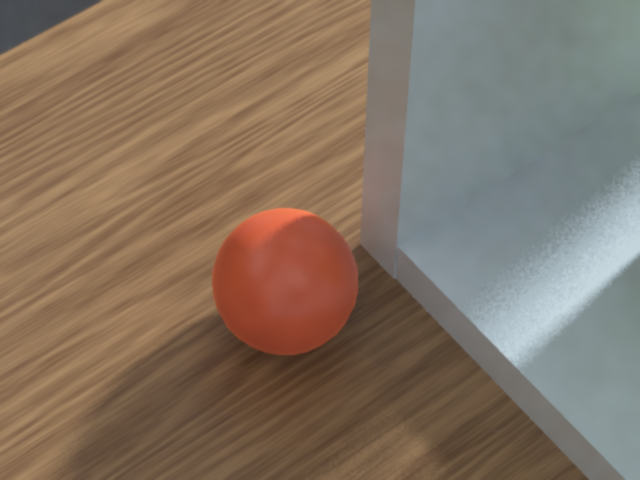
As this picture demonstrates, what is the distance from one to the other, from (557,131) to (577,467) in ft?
0.33

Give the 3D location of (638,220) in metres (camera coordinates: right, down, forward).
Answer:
(0.090, -0.006, 0.474)

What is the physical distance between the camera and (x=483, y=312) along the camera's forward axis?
45.5 cm

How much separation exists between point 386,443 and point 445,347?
3.5 centimetres

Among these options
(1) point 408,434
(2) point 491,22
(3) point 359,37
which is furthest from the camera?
(3) point 359,37

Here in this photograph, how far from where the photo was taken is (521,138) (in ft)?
1.55

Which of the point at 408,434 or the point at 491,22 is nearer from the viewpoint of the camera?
the point at 491,22

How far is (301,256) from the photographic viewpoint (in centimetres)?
43.8

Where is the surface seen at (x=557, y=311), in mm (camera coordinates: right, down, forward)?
(65, 19, 456)

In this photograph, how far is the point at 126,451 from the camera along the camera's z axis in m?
0.45

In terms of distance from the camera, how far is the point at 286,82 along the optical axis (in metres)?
0.52

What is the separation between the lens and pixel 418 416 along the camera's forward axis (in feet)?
1.49

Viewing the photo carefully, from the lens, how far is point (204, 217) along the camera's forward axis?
0.49m

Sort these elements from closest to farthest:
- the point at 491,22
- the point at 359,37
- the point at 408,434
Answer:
1. the point at 491,22
2. the point at 408,434
3. the point at 359,37

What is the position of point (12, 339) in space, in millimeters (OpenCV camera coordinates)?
(-86, 28, 468)

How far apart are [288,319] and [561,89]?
0.336 feet

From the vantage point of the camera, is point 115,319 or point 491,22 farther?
point 115,319

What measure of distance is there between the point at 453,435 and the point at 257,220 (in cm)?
7.8

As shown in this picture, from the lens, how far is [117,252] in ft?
1.59

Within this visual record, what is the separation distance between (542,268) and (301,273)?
2.83 inches

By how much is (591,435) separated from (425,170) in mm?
82

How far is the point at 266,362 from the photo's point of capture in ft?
1.52

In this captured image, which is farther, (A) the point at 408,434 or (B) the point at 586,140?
(B) the point at 586,140
